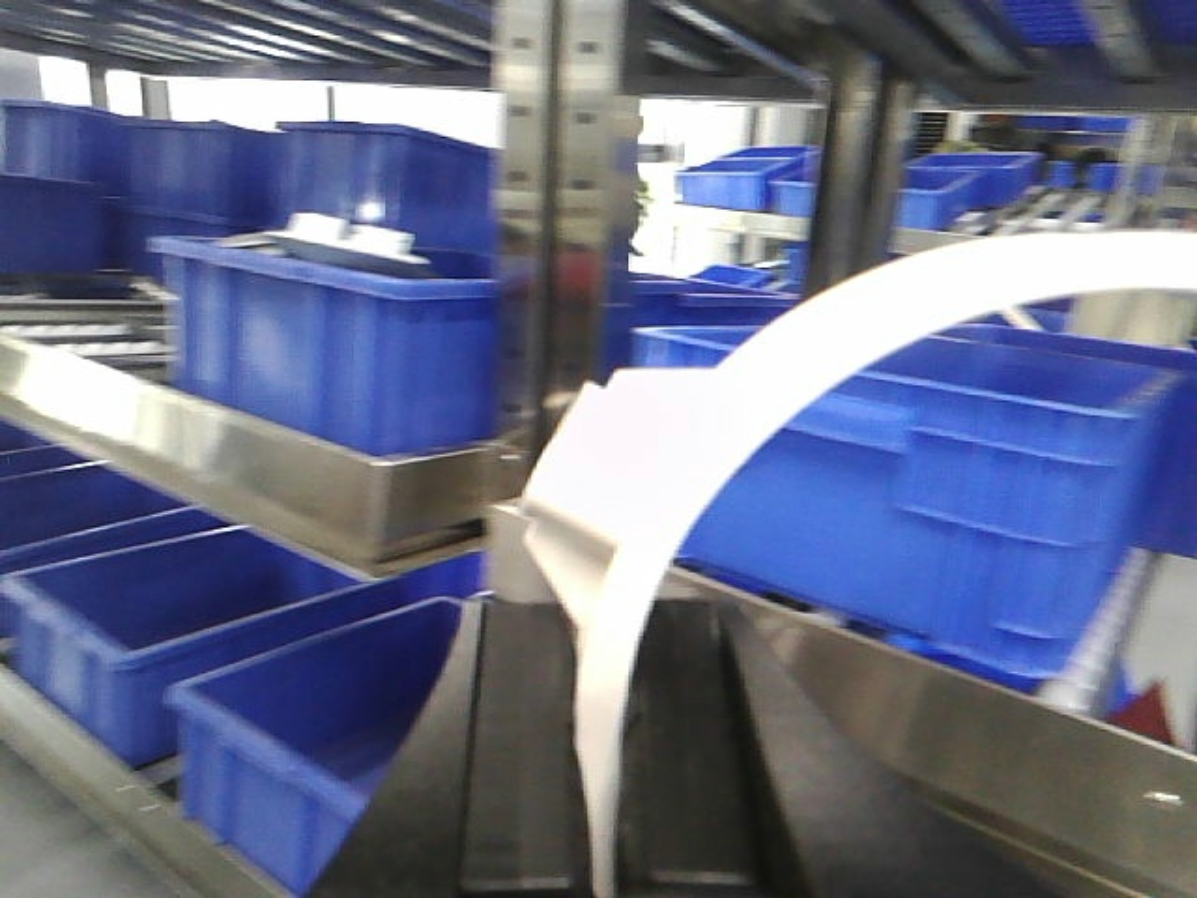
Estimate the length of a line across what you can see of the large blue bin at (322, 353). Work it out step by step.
Physical size ≈ 14.7 cm
Edges: (319, 434), (327, 266)
Size in the image = √((327 − 319)² + (434 − 266)²) = 168 px
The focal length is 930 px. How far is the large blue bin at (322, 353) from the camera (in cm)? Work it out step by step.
Depth = focal length × physical size ÷ size in the image = 930 × 14.7 ÷ 168 = 81.4 cm
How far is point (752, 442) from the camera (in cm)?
9.9
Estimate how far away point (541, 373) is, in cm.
76.7
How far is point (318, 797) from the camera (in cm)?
92.2
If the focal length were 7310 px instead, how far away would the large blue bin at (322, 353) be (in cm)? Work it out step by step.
Depth = focal length × physical size ÷ size in the image = 7310 × 14.7 ÷ 168 = 639.6 cm
